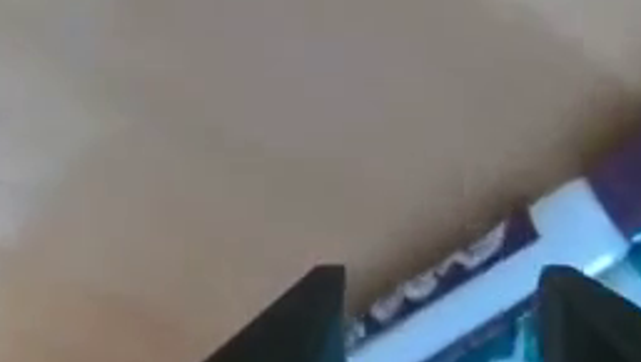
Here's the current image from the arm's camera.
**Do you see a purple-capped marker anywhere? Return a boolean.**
True

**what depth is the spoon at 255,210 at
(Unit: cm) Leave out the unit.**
Can't see any spoon.

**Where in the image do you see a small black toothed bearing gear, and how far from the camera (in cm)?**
Not visible.

